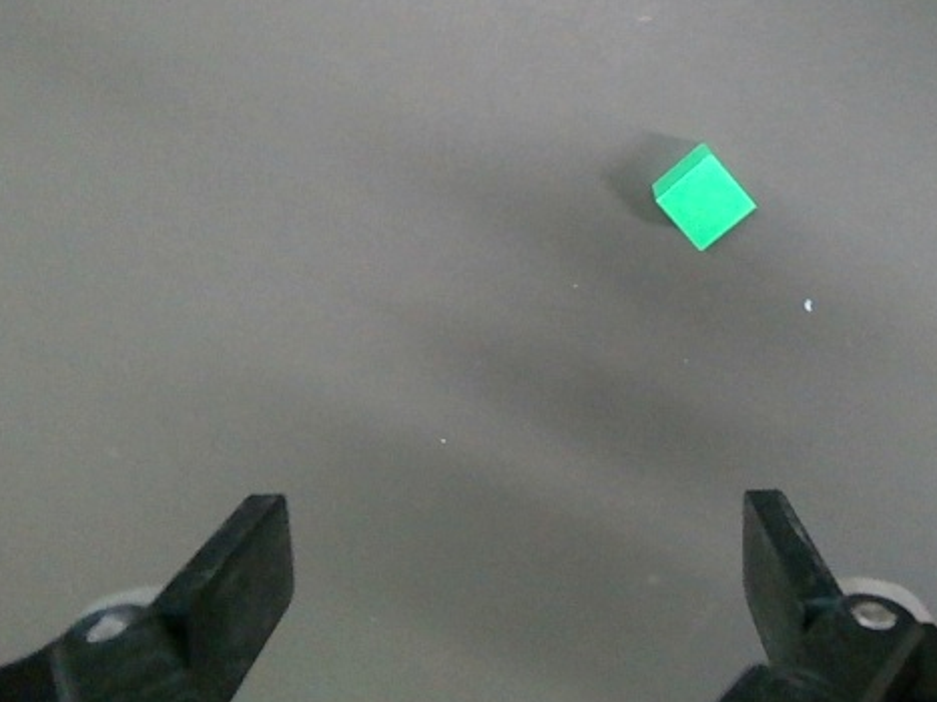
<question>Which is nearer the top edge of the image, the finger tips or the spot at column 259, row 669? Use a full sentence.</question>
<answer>The finger tips are closer to the top edge than the spot at column 259, row 669.</answer>
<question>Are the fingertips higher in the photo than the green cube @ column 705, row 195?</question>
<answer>No.</answer>
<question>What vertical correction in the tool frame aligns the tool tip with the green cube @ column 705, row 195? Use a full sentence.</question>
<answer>The TCP, moving up or down in the end effector's frame to center on the green cube @ column 705, row 195, needs to go 6.9 cm up.</answer>
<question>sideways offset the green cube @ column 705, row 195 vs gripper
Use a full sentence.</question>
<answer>In the left-right direction, the green cube @ column 705, row 195 is displaced from the claw by 7.7 cm to the right.</answer>
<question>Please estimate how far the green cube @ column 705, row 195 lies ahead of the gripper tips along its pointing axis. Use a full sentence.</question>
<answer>For the fingertips to be even with the green cube @ column 705, row 195, the arm must advance 22.6 cm.</answer>
